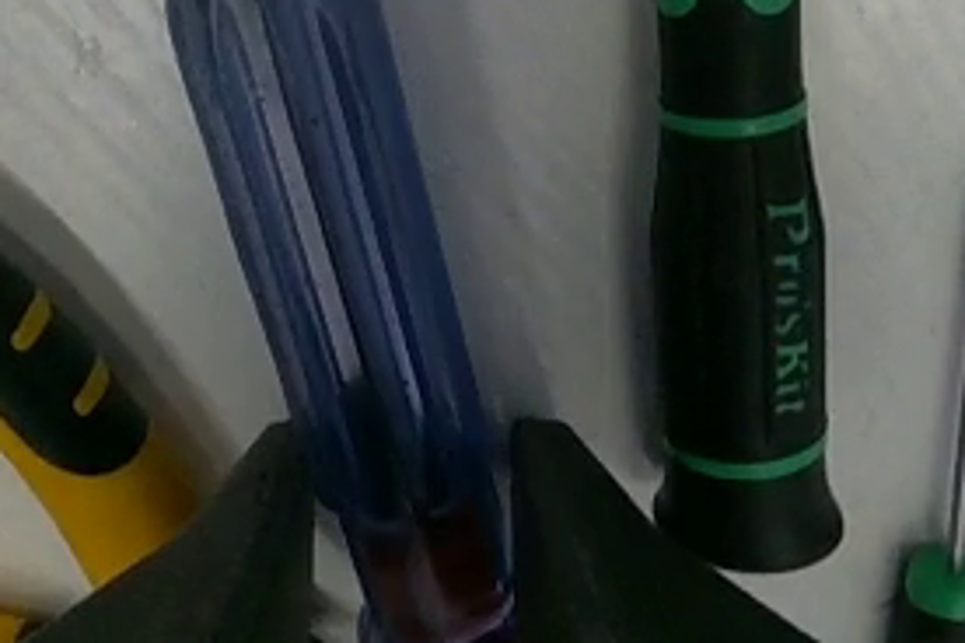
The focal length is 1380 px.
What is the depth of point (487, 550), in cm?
14.2
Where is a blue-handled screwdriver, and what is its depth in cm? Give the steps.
Position in the image: (326, 228)
Edges: (286, 393), (464, 342)
Span in the image = sqrt((464 - 286)^2 + (393 - 342)^2) = 185 px
True span ≈ 1.8 cm
Distance from the camera = focal length * true span / span in the image = 1380 * 1.8 / 185 = 13.4 cm
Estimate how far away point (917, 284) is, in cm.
14.1
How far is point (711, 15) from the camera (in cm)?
11.6
